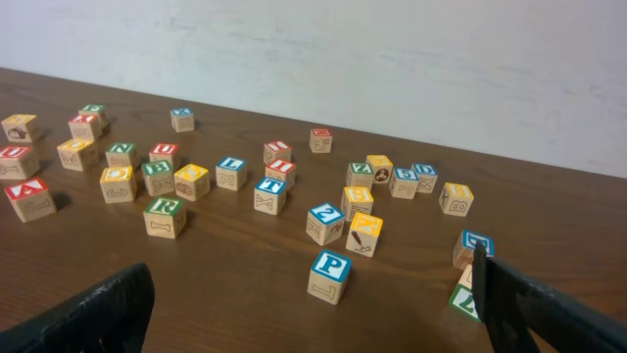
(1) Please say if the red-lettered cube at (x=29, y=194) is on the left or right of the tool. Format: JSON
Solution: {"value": "left"}
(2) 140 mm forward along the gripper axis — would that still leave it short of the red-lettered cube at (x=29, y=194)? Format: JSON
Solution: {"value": true}
